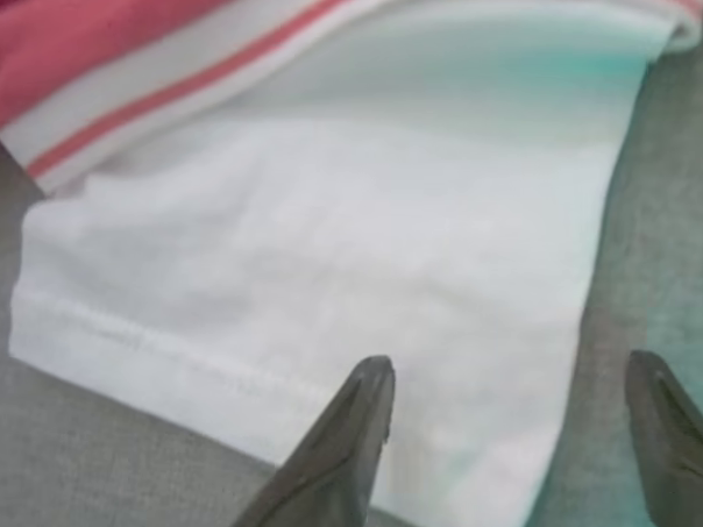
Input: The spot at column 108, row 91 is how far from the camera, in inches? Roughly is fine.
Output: 6 in
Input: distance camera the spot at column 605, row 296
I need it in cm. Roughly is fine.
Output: 10 cm
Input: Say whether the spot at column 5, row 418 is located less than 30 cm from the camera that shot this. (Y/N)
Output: Y
